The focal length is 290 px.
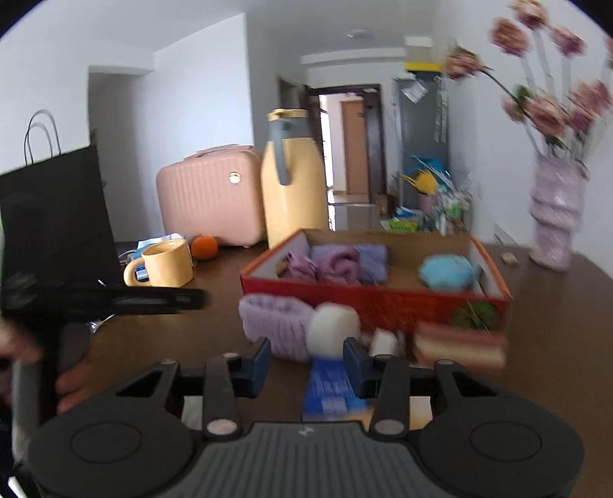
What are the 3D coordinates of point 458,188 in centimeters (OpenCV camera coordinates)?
(133.3, -77.0, 218.6)

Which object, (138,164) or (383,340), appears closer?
(383,340)

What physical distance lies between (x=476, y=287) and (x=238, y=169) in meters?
0.54

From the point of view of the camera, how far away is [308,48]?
132.52 inches

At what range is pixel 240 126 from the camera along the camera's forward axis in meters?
2.64

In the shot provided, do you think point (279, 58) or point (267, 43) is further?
point (279, 58)

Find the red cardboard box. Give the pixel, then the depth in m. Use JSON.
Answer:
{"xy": [383, 302], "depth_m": 0.307}

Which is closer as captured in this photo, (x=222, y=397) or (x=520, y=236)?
(x=222, y=397)

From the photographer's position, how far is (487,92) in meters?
1.18

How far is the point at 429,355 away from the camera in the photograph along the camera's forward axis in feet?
0.68

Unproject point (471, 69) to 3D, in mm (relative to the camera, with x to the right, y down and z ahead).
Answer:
(273, -343, 321)

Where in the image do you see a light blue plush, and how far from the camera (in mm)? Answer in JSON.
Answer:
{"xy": [446, 272], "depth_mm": 409}

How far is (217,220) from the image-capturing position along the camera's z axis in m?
0.67

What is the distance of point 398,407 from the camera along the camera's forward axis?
6.9 cm

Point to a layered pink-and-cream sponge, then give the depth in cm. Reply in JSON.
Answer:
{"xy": [459, 344], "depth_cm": 20.0}

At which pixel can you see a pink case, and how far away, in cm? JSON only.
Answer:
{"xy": [212, 195], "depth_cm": 64.2}

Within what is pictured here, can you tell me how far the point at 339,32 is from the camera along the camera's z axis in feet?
9.04

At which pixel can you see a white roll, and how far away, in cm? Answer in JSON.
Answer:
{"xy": [331, 331], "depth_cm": 27.5}

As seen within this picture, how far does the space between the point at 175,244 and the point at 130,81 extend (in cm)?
400.4

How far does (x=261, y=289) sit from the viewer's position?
35.6cm

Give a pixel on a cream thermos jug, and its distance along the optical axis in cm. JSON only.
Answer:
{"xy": [293, 184], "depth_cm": 54.0}

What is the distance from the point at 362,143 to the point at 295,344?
499.4 centimetres
